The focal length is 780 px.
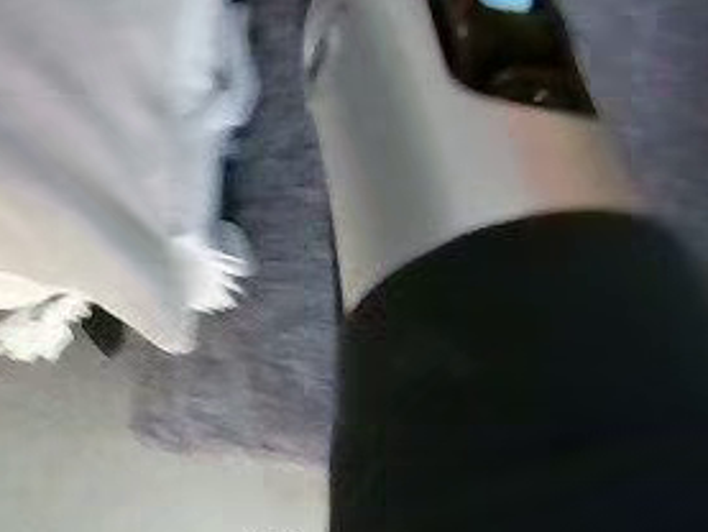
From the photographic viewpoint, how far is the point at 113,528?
0.551 meters

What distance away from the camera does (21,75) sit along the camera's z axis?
0.222 metres

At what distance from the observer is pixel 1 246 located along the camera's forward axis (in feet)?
0.766

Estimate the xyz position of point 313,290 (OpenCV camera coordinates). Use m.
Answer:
(-0.014, 0.009, 0.274)

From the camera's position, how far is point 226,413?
0.979 ft

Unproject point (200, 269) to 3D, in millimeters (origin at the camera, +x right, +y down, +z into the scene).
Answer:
(-51, 1, 257)

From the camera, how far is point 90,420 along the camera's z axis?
1.816 feet

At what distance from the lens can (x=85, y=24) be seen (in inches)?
9.12

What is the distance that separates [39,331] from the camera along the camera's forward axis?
31.5cm

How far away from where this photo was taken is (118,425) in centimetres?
57.5

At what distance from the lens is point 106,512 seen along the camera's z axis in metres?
0.547

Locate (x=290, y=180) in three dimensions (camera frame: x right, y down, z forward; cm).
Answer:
(-2.3, -2.9, 27.8)

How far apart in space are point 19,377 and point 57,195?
336 millimetres
